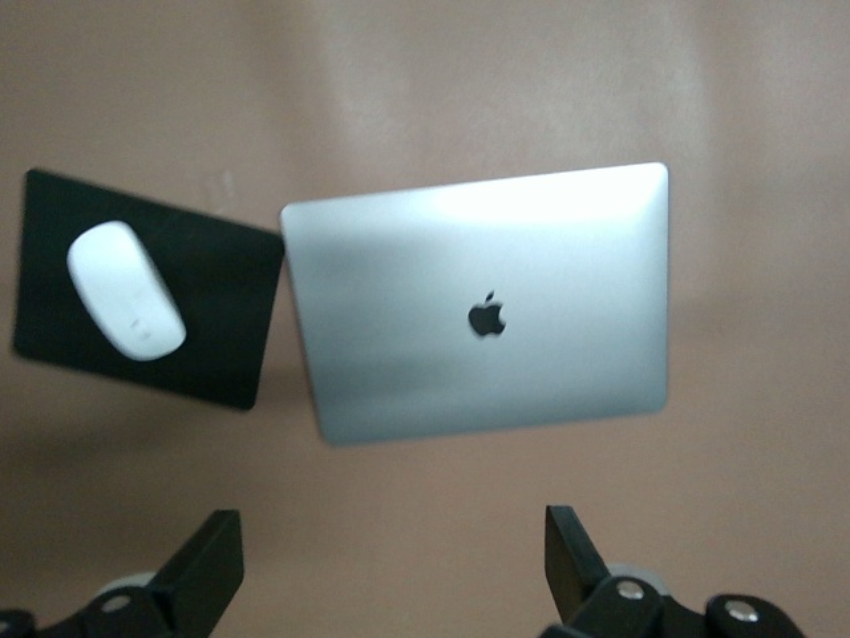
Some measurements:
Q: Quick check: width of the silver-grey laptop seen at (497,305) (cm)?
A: Probably around 20.7 centimeters.
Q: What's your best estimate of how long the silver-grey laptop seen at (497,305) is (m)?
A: 0.303 meters, roughly.
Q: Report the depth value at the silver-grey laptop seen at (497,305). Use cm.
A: Around 42.3 centimeters.
